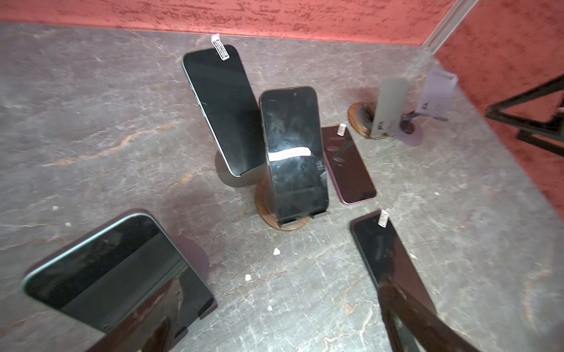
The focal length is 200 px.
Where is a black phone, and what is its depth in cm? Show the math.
Location: (218, 79)
Opposite edges: (205, 118), (254, 97)
Size in pixels = √((254 - 205)² + (118 - 97)²) = 53 px
True size ≈ 6.9 cm
Distance = focal length × true size / size in pixels = 200 × 6.9 / 53 = 26.0 cm
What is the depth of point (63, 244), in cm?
23.7
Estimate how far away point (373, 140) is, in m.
0.41
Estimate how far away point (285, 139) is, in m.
0.23
